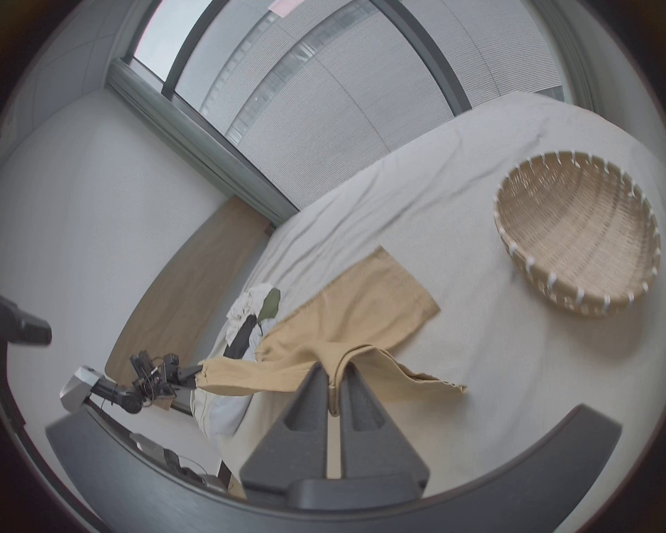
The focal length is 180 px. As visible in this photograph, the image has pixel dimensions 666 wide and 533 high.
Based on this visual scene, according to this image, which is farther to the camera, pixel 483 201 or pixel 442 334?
pixel 483 201

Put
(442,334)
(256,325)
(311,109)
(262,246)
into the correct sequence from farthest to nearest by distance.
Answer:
(262,246)
(311,109)
(256,325)
(442,334)

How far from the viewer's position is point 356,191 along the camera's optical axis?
83.4cm

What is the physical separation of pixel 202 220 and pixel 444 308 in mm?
1471

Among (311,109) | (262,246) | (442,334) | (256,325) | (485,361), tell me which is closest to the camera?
(485,361)

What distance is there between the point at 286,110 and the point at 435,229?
1.24 m

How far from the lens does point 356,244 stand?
21.17 inches

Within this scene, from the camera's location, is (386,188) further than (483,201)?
Yes

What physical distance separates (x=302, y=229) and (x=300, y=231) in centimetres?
2.7

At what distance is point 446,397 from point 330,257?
19.30 inches

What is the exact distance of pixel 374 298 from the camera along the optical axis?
0.36m

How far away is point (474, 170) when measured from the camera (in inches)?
14.48

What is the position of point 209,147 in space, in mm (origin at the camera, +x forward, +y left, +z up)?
(990, 886, 862)

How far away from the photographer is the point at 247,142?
44.67 inches

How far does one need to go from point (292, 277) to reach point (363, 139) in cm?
99.3

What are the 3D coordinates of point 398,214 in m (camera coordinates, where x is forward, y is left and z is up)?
(0.483, -0.188, 0.150)

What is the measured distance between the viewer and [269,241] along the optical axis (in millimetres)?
1394

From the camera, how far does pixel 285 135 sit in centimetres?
107.5

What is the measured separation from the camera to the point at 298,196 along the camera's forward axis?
1.43 m

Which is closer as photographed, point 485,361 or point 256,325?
point 485,361

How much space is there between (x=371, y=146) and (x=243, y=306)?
1.20 meters

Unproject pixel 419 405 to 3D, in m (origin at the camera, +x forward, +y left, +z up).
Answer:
(0.192, -0.118, -0.187)

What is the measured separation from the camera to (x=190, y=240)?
0.98m
